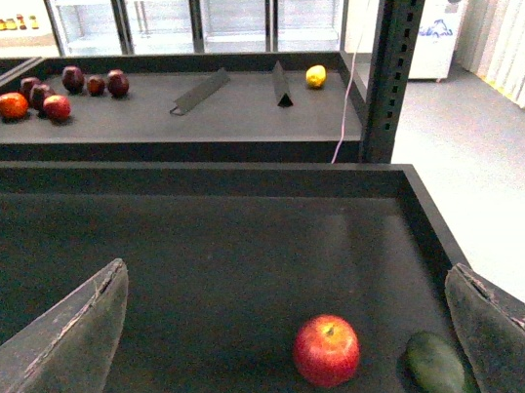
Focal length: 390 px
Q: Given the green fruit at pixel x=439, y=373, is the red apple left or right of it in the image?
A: left
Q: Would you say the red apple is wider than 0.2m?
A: no
